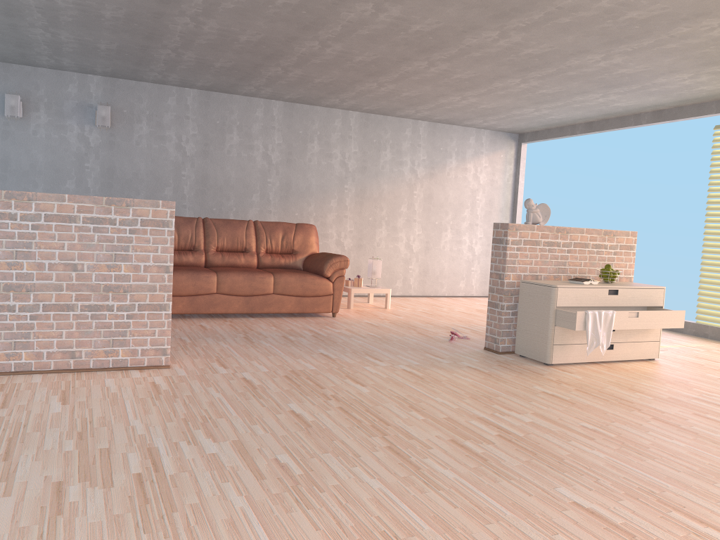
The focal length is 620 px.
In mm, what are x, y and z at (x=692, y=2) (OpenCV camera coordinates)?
(2066, -1664, 3878)

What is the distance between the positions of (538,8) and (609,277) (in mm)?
2200

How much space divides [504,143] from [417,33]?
479 centimetres

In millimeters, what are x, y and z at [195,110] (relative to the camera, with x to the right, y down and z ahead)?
(-1959, -1900, 7408)

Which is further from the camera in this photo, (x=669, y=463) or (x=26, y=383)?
(x=26, y=383)

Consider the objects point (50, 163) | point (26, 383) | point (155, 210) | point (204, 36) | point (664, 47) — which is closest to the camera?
point (26, 383)

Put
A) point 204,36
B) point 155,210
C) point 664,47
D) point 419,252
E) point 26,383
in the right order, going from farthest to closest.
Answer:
point 419,252 > point 204,36 > point 664,47 > point 155,210 > point 26,383

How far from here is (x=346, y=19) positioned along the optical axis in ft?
15.0

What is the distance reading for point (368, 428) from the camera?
3006 millimetres

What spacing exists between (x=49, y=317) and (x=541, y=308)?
3.38 meters

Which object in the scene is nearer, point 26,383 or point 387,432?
point 387,432

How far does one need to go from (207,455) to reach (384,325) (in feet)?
12.3

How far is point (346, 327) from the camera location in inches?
233

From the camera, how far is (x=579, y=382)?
420 cm

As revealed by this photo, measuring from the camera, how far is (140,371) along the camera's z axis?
12.6 ft

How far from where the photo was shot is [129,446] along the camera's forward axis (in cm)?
260

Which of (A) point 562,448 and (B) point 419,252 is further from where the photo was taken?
(B) point 419,252

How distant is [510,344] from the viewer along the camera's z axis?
16.6ft

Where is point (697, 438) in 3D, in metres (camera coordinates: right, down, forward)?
(1.70, 0.85, 3.14)

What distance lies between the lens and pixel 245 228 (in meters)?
6.80

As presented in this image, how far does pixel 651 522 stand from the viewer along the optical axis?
217cm

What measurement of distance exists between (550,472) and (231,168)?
235 inches

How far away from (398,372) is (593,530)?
2.19 m
